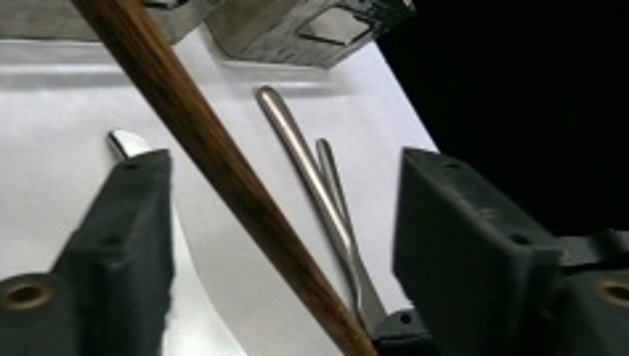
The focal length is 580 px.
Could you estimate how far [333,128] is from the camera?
1.330 ft

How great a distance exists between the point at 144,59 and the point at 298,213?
25.1cm

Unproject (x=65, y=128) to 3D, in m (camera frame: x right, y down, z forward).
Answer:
(-0.097, -0.019, 0.214)

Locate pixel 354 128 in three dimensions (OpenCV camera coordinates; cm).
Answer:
(2.8, -3.7, 43.2)

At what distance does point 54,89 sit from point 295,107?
183mm

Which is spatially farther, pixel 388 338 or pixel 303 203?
pixel 303 203

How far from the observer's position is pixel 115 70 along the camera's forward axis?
252mm

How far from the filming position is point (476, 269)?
0.078 metres

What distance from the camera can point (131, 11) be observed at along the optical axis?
0.067 m

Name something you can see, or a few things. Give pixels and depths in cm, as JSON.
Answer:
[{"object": "white ceramic spoon", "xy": [208, 354], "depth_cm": 20.5}]

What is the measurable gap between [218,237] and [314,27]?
155mm

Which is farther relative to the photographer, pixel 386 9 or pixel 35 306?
pixel 386 9

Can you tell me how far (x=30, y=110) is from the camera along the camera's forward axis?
20.4cm

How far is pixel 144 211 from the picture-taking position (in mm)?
81

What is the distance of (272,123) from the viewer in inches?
13.48

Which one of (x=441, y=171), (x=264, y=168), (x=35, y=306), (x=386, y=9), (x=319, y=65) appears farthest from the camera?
(x=319, y=65)

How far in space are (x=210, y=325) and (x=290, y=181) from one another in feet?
0.424

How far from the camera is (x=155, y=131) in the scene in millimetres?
257
